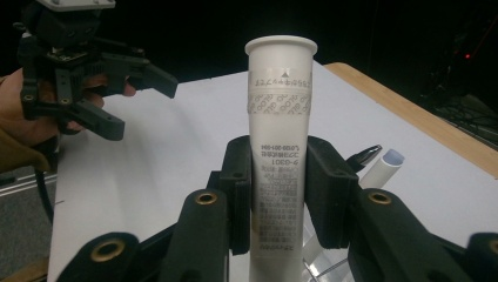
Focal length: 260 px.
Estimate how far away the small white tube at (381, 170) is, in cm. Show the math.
Actual span ≈ 1.2 cm
Opposite edges: (375, 164), (389, 178)
Apparent span = √((389 − 375)² + (178 − 164)²) = 20 px
Distance = focal length × actual span / apparent span = 260 × 1.2 / 20 = 15.6 cm
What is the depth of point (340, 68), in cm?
60.2
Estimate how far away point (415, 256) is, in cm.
4.7
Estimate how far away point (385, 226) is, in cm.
5.5
